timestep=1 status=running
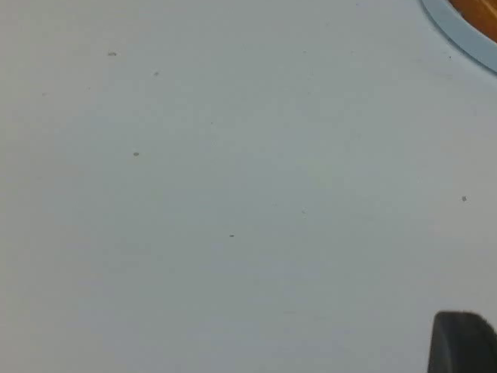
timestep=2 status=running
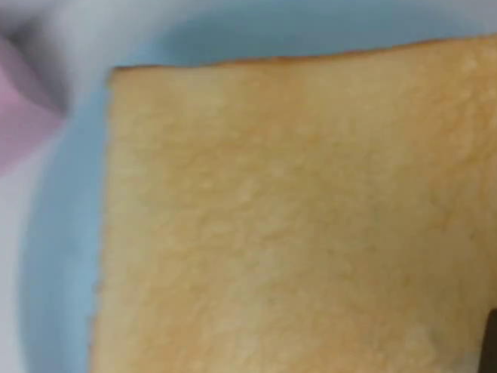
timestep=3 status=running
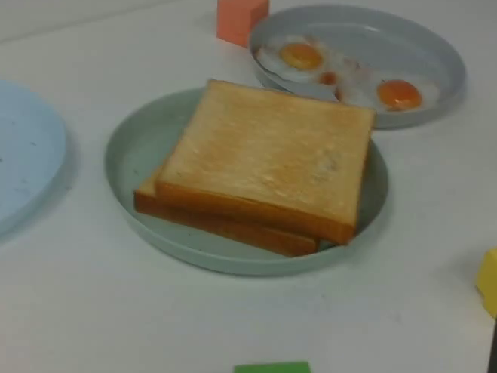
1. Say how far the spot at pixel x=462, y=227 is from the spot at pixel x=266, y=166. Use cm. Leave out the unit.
14.0
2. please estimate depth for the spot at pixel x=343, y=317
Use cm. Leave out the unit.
36.9
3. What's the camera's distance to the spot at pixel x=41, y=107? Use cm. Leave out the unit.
48.0
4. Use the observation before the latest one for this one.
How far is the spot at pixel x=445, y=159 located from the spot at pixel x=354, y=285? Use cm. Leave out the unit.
2.7
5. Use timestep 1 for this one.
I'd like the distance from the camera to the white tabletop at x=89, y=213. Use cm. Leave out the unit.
25.9
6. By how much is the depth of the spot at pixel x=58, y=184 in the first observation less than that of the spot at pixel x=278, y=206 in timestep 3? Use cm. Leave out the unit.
10.5
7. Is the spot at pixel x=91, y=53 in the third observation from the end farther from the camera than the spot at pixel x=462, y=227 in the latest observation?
nope
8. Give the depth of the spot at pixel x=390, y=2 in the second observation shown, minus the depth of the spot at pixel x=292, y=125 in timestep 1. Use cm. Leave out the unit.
-11.0
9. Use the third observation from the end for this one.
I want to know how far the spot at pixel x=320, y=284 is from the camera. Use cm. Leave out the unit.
26.3
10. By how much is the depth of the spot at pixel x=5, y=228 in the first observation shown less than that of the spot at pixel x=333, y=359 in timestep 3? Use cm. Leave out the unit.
10.1
